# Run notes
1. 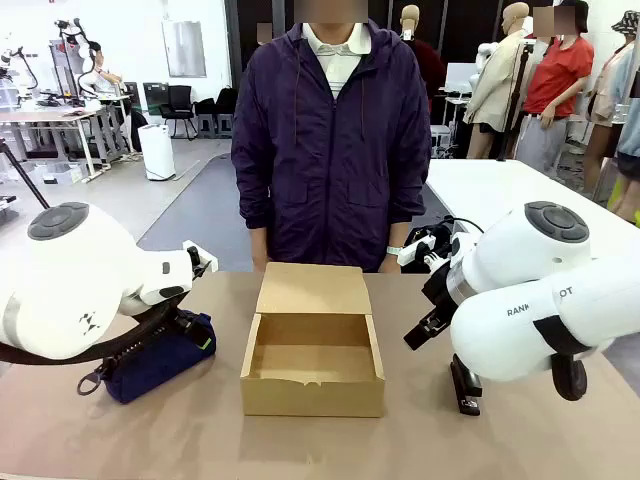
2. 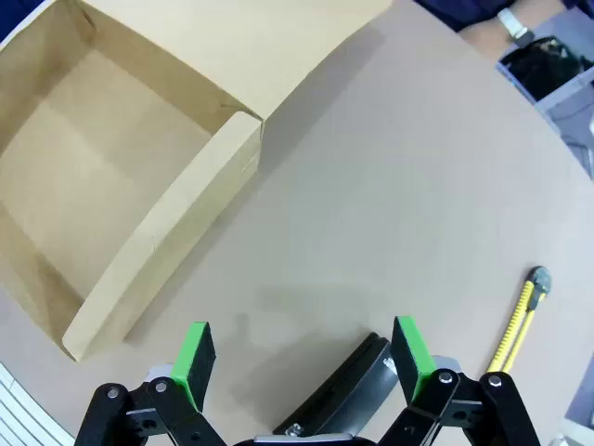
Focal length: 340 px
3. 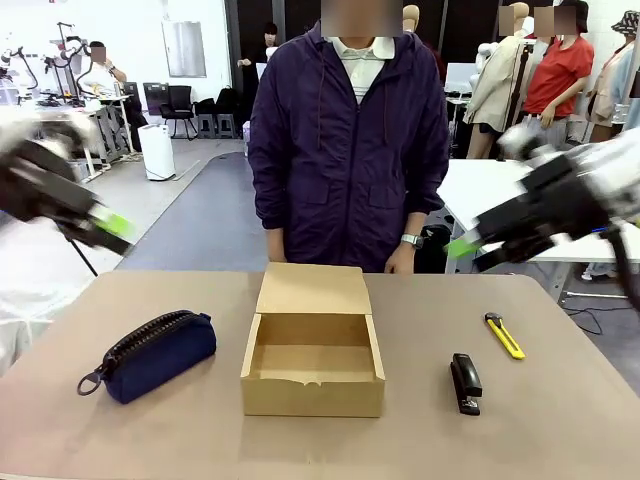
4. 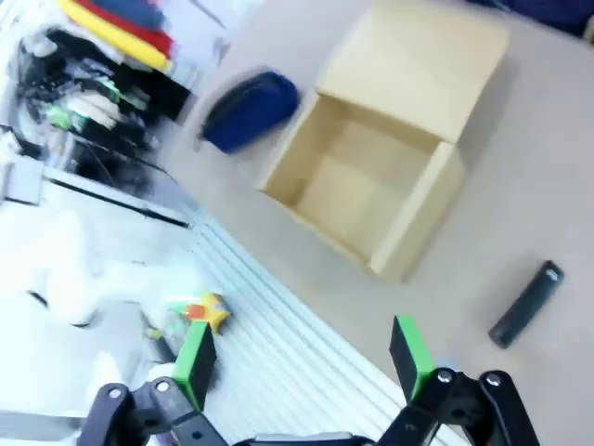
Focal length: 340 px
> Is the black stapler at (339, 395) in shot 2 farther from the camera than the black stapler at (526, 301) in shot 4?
no
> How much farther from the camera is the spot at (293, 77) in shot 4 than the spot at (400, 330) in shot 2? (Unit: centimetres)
52.8 centimetres
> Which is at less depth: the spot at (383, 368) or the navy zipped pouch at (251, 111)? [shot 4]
the spot at (383, 368)
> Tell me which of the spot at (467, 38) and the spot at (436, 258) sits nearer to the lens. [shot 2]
the spot at (436, 258)
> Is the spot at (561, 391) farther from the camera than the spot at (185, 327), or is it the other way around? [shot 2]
the spot at (561, 391)
